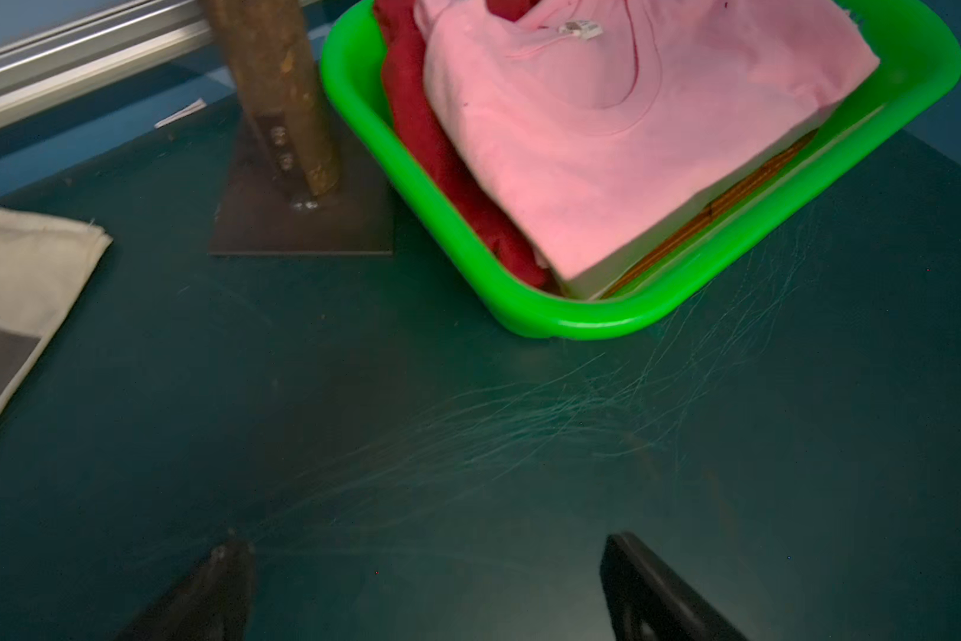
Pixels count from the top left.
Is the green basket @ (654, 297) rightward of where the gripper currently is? yes
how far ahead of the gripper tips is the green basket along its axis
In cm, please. 10.3
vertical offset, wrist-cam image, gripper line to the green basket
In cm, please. 0.8 up
